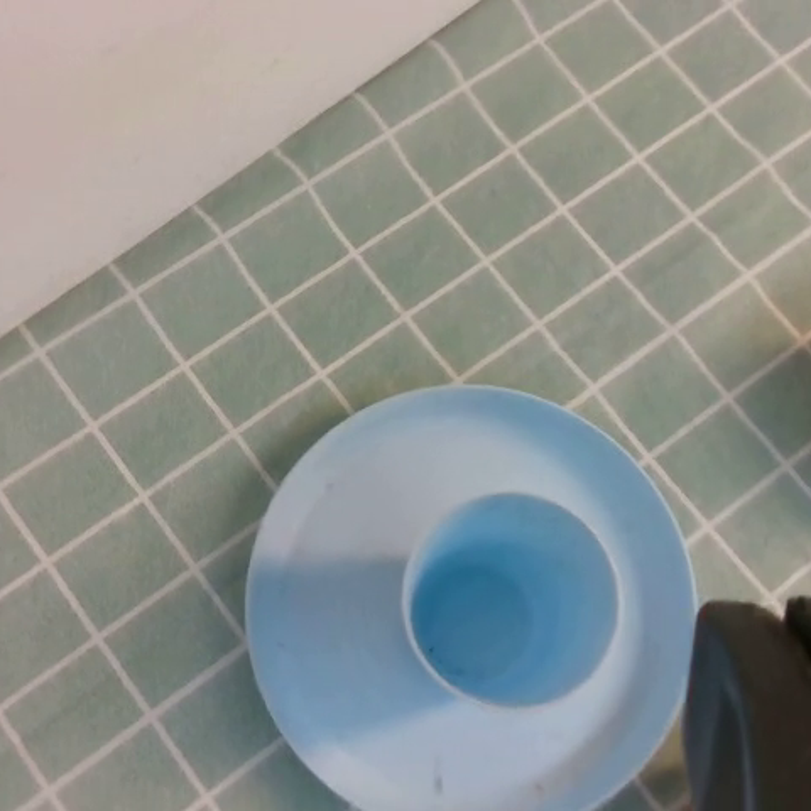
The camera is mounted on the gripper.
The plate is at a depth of 47 cm.
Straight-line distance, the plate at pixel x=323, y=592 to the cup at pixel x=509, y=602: 9 cm.
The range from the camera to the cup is 47 cm.
